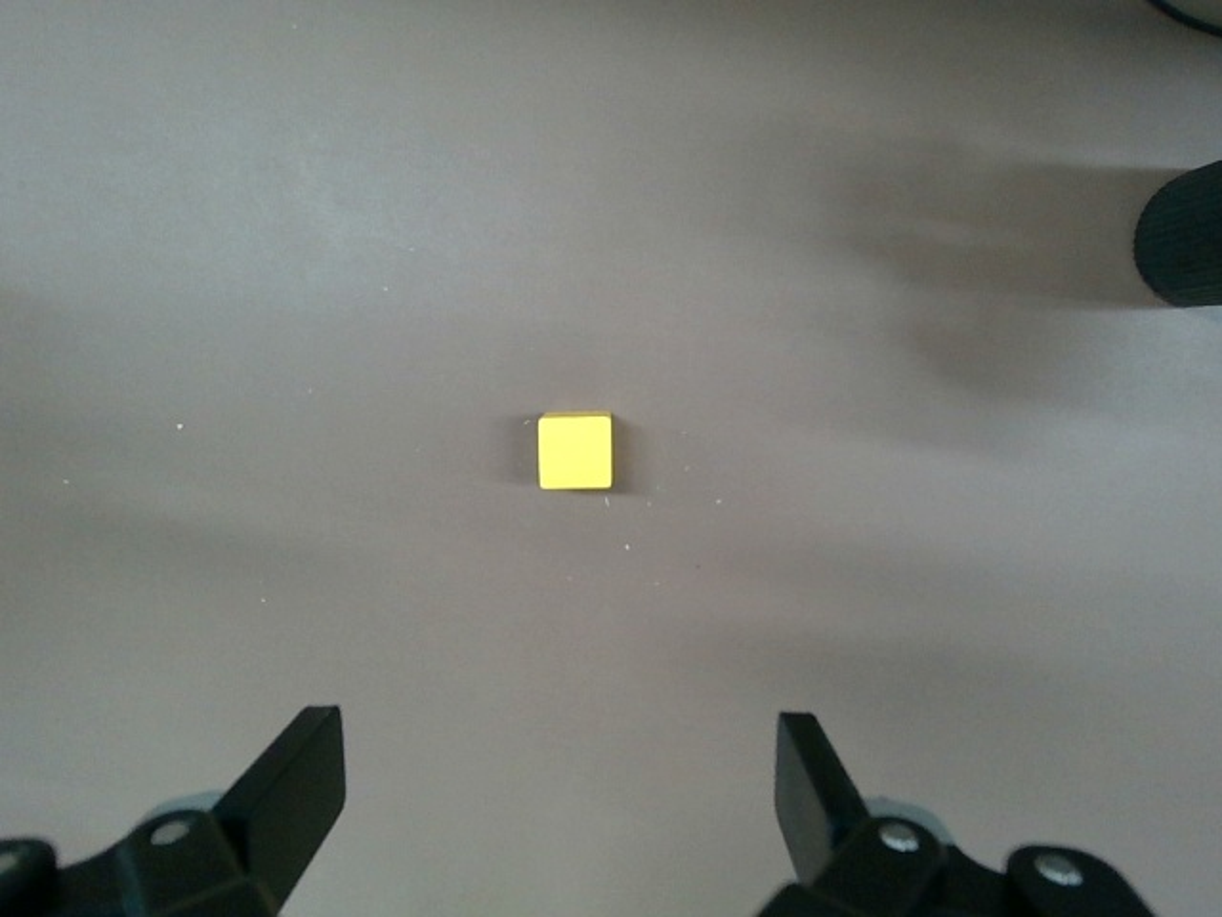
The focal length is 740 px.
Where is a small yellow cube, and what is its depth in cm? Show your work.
Location: (575, 440)
Edges: (575, 413), (575, 488)
Size in pixels = 488 − 413 = 75 px
True size ≈ 5.2 cm
Distance = focal length × true size / size in pixels = 740 × 5.2 / 75 = 51.3 cm
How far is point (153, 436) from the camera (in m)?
0.559
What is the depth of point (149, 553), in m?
0.573
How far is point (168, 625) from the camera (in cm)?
58.1
